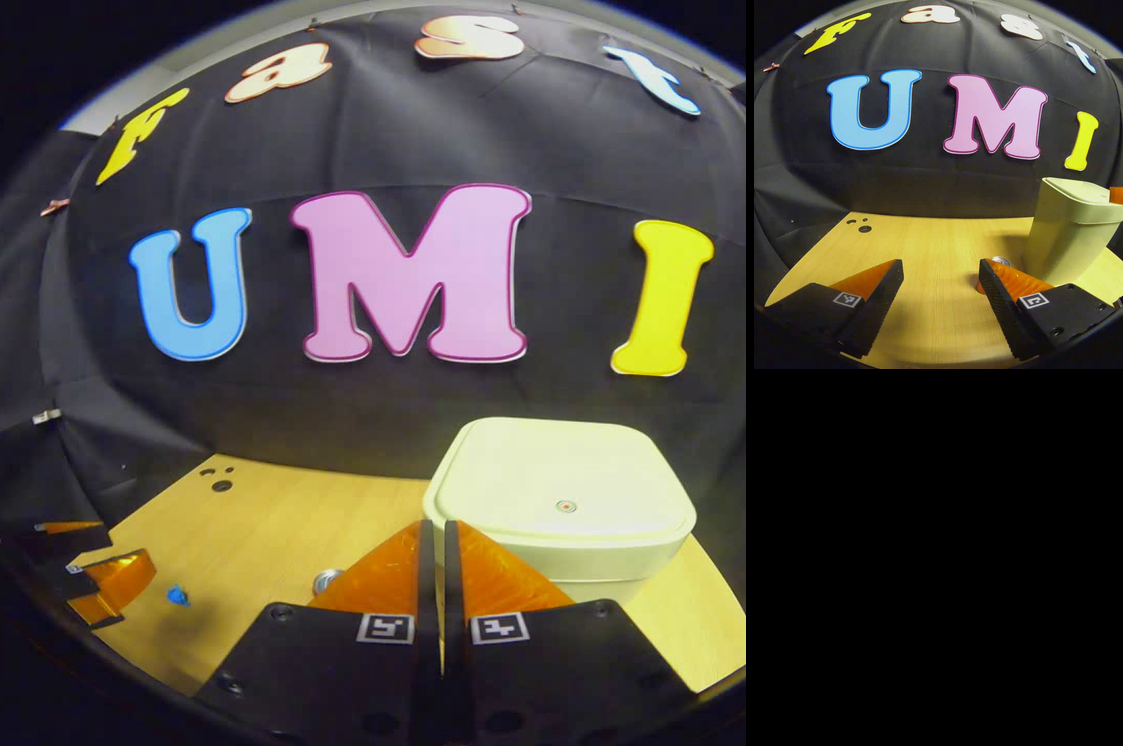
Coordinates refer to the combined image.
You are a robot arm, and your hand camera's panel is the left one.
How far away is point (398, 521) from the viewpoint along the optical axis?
551 mm

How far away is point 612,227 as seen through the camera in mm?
351

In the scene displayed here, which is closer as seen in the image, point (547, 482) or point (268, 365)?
point (547, 482)

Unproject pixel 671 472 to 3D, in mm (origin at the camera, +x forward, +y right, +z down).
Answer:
(180, 240, 94)

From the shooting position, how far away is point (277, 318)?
0.542 metres

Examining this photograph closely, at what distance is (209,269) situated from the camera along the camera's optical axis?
0.512 m

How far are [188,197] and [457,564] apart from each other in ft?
2.270

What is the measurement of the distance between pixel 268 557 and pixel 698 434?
892mm

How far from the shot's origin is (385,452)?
24.94 inches

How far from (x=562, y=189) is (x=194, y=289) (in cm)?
63.1

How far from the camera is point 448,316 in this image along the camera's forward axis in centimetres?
47.4

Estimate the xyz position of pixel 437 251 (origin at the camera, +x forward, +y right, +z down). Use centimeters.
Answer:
(43.5, 8.5, -19.5)

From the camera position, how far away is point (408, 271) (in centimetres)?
45.7

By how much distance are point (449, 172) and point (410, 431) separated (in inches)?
19.45

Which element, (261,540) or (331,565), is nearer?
(331,565)

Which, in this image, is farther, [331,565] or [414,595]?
[331,565]

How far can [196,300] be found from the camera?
0.546 metres
